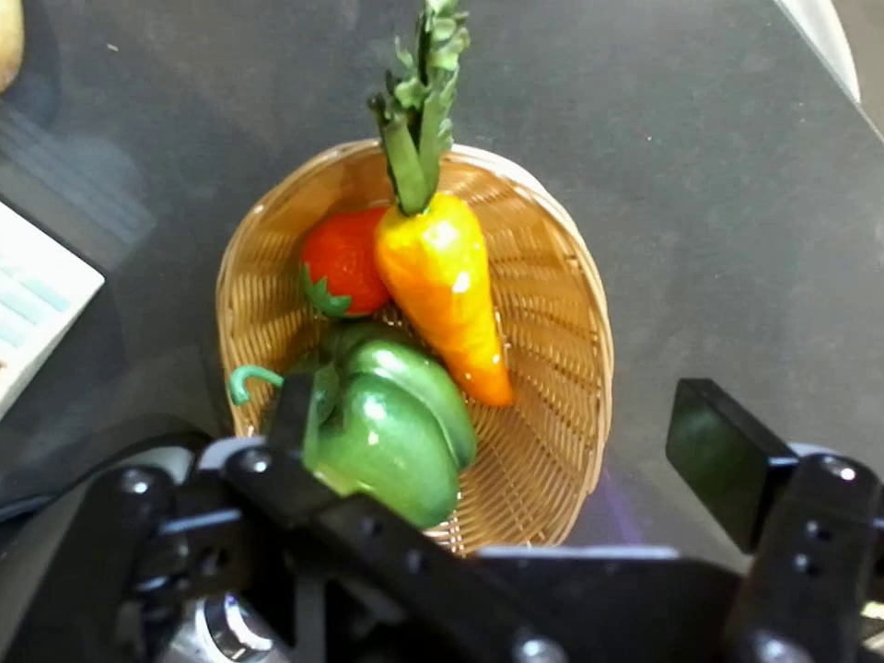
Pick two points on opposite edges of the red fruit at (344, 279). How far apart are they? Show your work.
Physical size ~ 4.2 cm
Opposite edges: (342, 213), (346, 316)
Apparent size = sqrt((346 - 342)**2 + (316 - 213)**2) = 103 px
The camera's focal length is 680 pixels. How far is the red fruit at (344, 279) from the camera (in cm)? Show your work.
Distance from the camera = focal length * physical size / apparent size = 680 * 4.2 / 103 = 27.7 cm
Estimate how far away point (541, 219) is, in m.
0.258
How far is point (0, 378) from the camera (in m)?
0.246
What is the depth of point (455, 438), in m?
0.288
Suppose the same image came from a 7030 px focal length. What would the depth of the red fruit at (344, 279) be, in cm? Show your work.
Distance from the camera = focal length * physical size / apparent size = 7030 * 4.2 / 103 = 286.7 cm
